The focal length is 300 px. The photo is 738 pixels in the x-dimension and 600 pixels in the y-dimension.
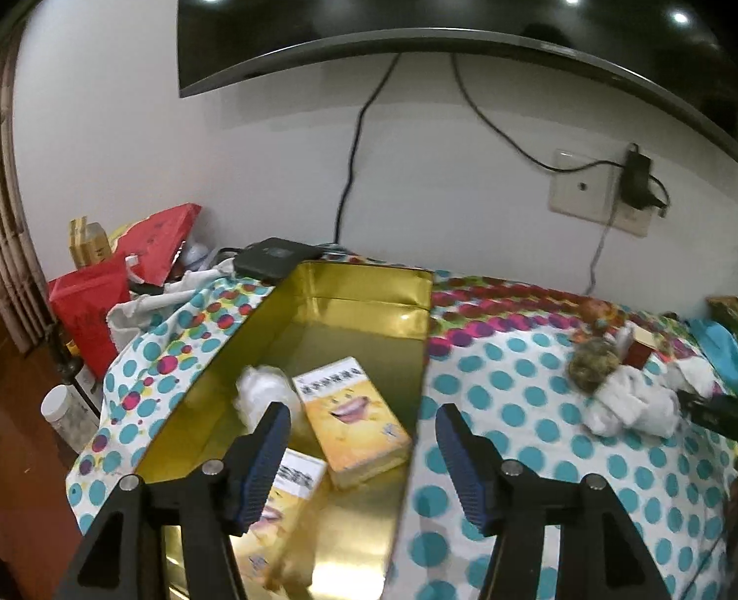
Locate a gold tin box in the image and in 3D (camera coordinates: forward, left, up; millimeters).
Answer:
[367,286], at (343, 2, 15)

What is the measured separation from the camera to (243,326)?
242mm

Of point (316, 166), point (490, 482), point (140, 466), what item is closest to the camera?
point (490, 482)

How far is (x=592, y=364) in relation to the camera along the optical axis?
0.700 ft

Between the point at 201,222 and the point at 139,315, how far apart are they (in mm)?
270

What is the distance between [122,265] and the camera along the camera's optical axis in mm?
303

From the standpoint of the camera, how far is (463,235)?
0.41m

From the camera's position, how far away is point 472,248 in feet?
1.35

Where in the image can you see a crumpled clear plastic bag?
(263, 387)

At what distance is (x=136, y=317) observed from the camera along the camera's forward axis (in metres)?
0.32

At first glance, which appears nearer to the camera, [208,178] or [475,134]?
[475,134]

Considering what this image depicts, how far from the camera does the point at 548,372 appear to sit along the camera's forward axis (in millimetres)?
255

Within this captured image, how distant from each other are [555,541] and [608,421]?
0.10 metres

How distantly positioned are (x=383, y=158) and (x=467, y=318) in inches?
9.44

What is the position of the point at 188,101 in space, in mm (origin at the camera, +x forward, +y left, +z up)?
(398, 326, 377)

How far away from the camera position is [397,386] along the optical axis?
251 millimetres

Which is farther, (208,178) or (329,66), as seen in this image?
(208,178)

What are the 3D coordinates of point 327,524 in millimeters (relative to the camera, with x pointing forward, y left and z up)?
(149, 25, -138)

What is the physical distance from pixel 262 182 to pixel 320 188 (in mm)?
108
